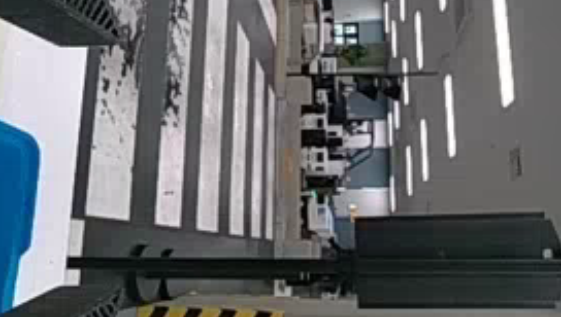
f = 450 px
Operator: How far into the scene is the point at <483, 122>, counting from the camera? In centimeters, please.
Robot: Approximately 474.1 cm
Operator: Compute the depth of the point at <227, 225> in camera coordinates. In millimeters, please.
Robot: Approximately 4210 mm
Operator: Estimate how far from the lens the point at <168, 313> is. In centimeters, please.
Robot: Approximately 238.7 cm
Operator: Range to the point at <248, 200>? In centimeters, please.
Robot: Approximately 507.3 cm
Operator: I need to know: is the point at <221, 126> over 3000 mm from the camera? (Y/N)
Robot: Y
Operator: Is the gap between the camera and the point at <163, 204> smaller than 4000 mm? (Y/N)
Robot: Y
